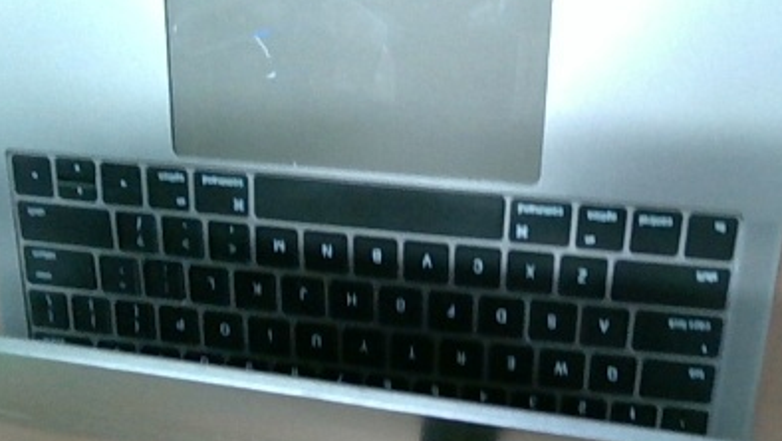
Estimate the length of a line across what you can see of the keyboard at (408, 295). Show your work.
Physical size ≈ 27.4 cm
Edges: (20, 258), (724, 325)
Apparent size = √((724 − 20)² + (325 − 258)²) = 707 px
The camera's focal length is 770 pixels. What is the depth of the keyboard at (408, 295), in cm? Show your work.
Distance from the camera = focal length × physical size ÷ apparent size = 770 × 27.4 ÷ 707 = 29.8 cm
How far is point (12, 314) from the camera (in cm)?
31.2
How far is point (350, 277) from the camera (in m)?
0.287
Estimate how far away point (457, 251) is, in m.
0.277
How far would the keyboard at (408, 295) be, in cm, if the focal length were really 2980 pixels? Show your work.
Distance from the camera = focal length × physical size ÷ apparent size = 2980 × 27.4 ÷ 707 = 115.5 cm
